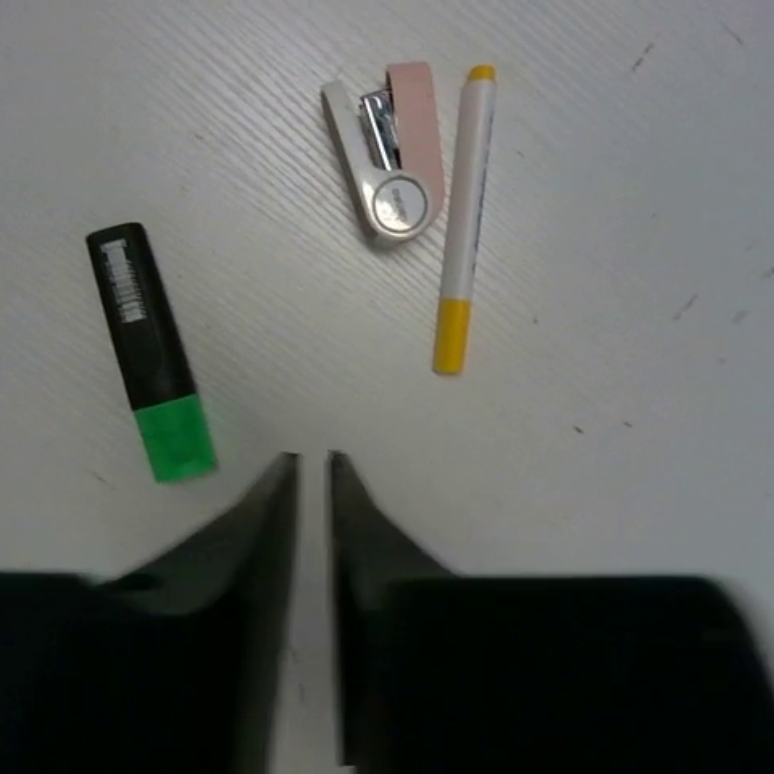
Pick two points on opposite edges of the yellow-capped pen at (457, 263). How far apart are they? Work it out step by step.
Physical size ≈ 12.5 cm
Edge pixels: (445, 375), (481, 64)
Size in pixels = √((481 - 445)² + (375 - 64)²) = 313 px
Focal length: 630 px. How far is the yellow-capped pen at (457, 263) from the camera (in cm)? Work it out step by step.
Depth = focal length × physical size / size in pixels = 630 × 12.5 / 313 = 25.2 cm
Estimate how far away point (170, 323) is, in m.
0.256
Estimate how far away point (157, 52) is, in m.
0.250
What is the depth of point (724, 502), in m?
0.282
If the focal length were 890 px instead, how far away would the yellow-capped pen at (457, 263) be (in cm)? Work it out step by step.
Depth = focal length × physical size / size in pixels = 890 × 12.5 / 313 = 35.5 cm
